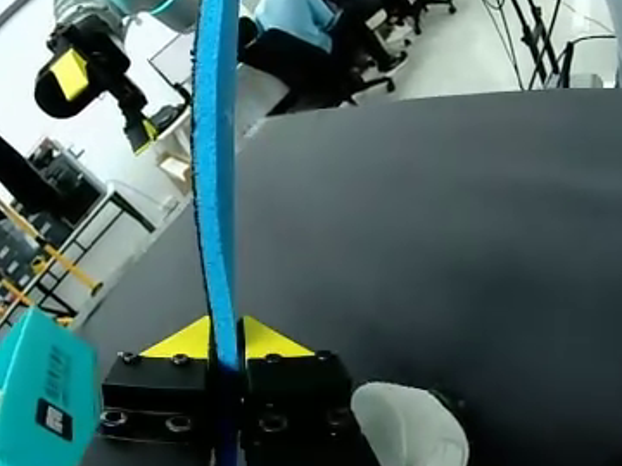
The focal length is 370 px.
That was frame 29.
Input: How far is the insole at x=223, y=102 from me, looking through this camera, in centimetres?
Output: Depth: 7 centimetres.
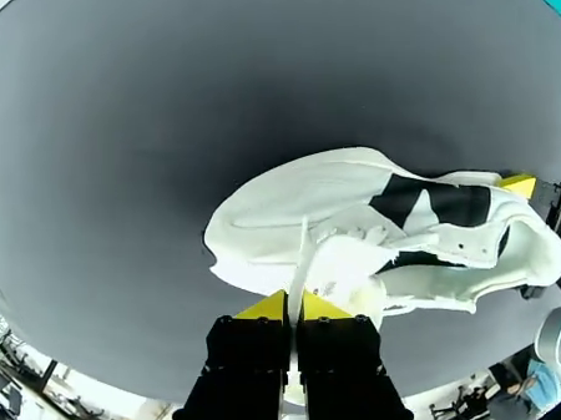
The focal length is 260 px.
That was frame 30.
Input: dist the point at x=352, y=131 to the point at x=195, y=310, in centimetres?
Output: Best guess: 23 centimetres.
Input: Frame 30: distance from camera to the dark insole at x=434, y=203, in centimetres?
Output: 15 centimetres from the camera.
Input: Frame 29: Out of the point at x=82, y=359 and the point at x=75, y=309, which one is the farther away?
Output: I'd go with the point at x=75, y=309.
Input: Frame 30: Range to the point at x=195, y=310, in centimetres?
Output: 26 centimetres from the camera.
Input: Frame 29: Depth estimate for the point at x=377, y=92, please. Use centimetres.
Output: Maybe 249 centimetres.
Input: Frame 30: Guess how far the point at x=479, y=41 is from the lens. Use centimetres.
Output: Estimated at 15 centimetres.
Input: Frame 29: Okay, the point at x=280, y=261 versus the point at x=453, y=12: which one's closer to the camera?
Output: The point at x=280, y=261 is nearer.
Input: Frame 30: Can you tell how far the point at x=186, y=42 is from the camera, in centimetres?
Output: Around 16 centimetres.
